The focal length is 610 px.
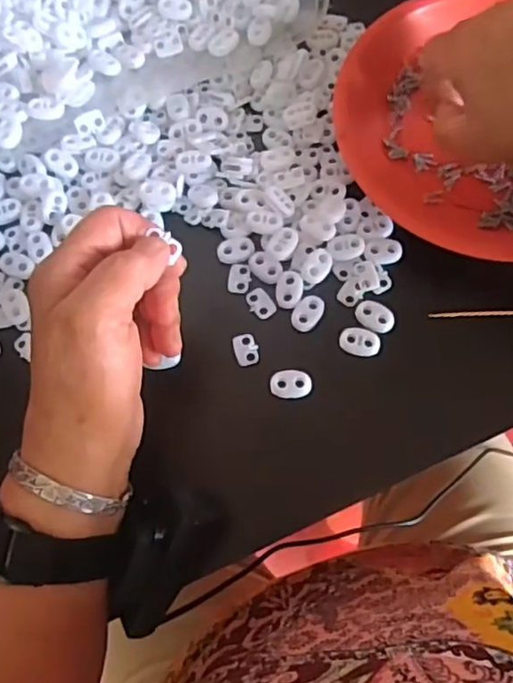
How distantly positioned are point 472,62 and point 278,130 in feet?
0.41

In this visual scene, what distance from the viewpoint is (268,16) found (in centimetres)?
39.8

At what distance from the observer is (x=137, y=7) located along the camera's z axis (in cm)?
40.9

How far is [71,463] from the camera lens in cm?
24.7

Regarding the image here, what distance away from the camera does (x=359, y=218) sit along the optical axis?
377mm

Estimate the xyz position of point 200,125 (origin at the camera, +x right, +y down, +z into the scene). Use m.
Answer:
(-0.036, -0.140, 0.397)

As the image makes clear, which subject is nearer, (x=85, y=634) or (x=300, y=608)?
(x=85, y=634)

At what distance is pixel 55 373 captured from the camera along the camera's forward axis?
0.24 metres

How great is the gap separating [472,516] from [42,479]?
15.54 inches

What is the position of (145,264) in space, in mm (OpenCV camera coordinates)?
(-47, -33, 260)

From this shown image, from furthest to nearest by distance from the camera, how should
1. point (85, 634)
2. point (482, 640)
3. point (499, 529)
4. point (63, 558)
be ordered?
point (499, 529)
point (85, 634)
point (63, 558)
point (482, 640)

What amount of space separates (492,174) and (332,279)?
0.401ft

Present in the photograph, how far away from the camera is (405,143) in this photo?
392mm

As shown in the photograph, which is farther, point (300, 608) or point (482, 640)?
point (300, 608)

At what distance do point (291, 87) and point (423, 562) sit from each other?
0.32 meters

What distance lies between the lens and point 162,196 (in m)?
0.37

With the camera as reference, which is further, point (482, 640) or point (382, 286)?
point (382, 286)

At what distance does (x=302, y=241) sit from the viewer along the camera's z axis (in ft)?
1.21

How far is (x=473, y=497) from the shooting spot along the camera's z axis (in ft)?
1.73

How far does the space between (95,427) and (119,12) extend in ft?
1.00

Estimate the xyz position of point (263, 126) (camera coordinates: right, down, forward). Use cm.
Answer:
(0.5, -14.2, 40.4)

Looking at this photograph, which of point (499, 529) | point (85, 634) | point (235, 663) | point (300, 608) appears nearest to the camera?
point (85, 634)
